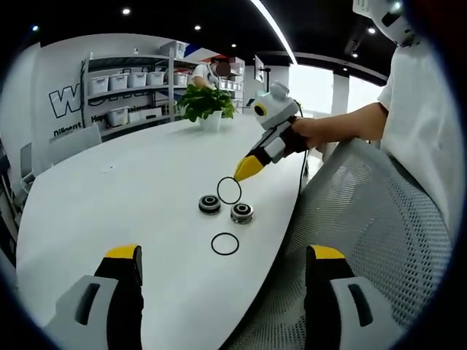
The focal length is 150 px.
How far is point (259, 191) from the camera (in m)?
0.36
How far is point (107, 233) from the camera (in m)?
0.21
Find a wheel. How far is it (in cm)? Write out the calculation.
Location: (209, 205)
Edges: (198, 204), (220, 204)
Span in the image = 220 - 198 = 22 px
Actual span ≈ 4.1 cm
Depth = focal length * actual span / span in the image = 150 * 4.1 / 22 = 28.0 cm
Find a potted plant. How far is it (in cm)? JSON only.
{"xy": [205, 102], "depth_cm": 82.4}
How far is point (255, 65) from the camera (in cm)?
168.0
